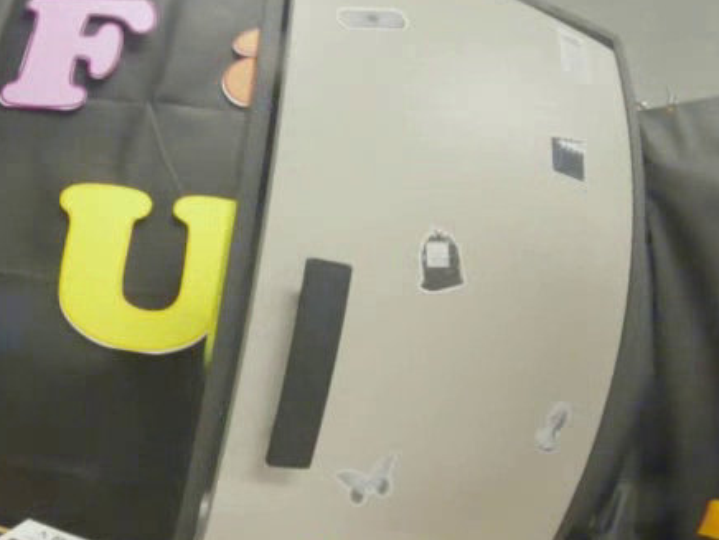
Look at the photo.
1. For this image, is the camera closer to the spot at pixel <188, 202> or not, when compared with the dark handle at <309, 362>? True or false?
false
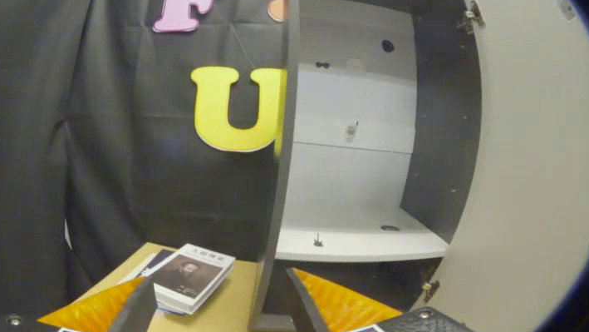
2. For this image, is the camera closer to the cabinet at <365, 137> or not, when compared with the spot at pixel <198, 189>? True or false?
true
